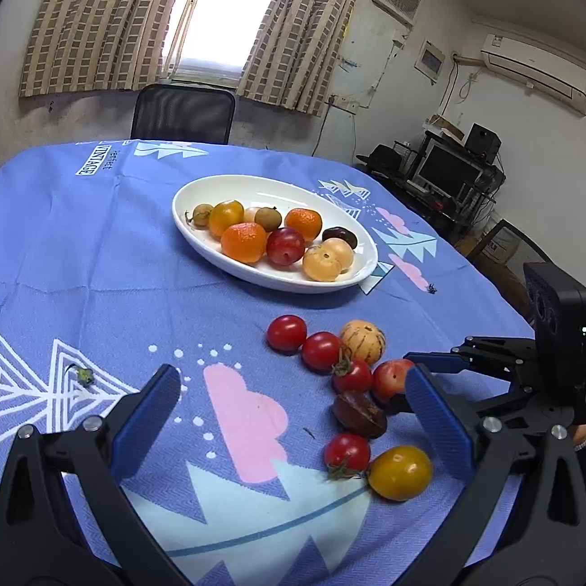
From the camera's view, relative to the plate near <255, 192>, the dark tomato near <348, 454> is on the right.
The answer for where the dark tomato near <348, 454> is vertically in the image relative to the plate near <255, 192> is down.
Toward the red tomato near <285, 332>, the plate near <255, 192> must move in the image in this vertical direction: down.
